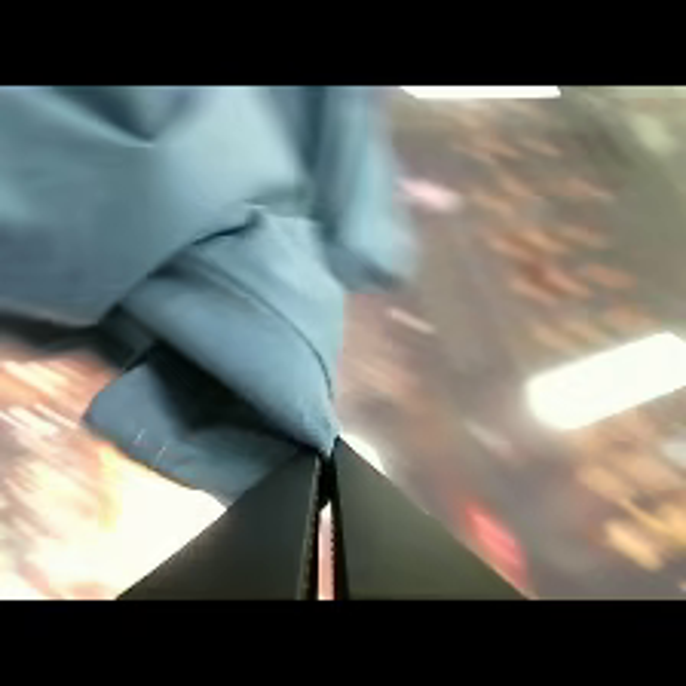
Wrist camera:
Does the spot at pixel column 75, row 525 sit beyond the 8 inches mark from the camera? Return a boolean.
True
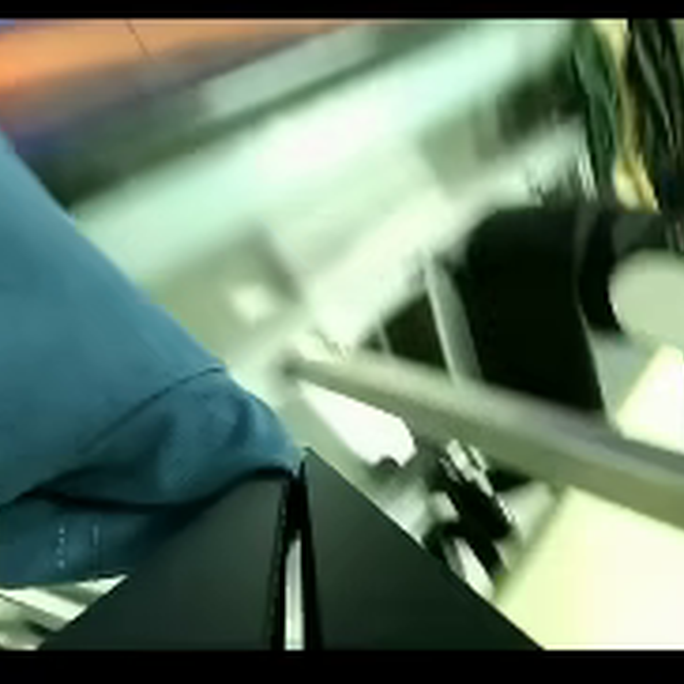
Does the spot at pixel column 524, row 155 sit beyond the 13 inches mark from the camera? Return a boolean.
True
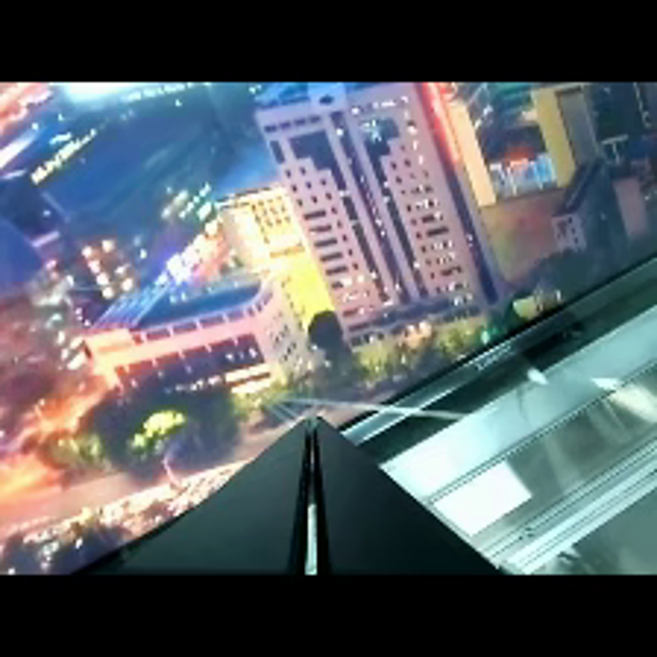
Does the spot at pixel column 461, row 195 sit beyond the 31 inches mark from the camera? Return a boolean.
False
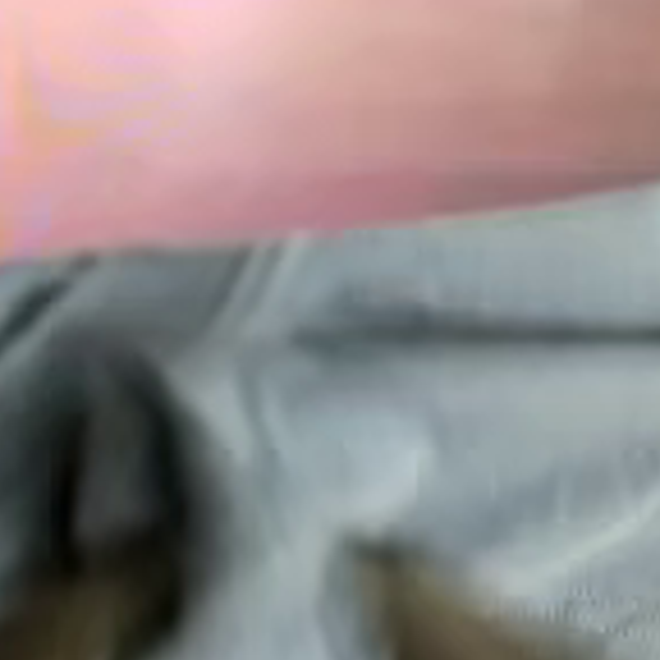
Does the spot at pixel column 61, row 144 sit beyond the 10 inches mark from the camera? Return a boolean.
False
